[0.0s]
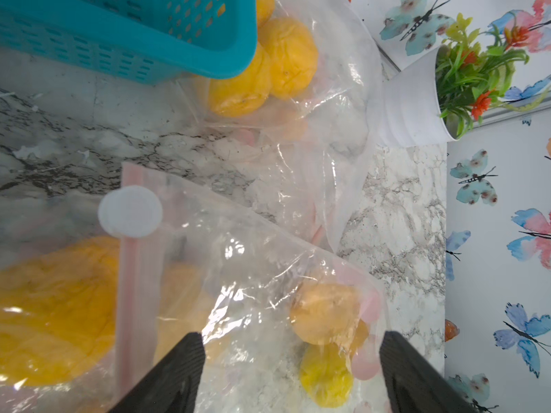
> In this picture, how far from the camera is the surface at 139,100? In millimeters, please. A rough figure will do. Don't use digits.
Two hundred two millimetres.
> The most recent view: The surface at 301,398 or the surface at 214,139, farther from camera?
The surface at 301,398.
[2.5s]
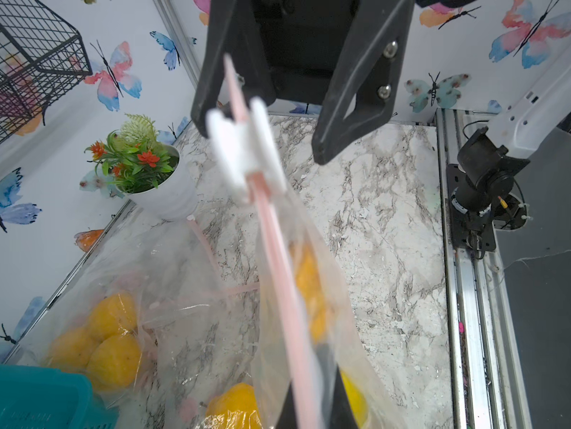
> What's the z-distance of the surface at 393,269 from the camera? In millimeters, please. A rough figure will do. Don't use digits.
Four hundred nineteen millimetres.
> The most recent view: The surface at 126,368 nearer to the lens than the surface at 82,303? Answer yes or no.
Yes.
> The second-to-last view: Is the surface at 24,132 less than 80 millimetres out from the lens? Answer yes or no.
No.
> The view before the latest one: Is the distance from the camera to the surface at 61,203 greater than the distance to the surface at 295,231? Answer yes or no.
No.
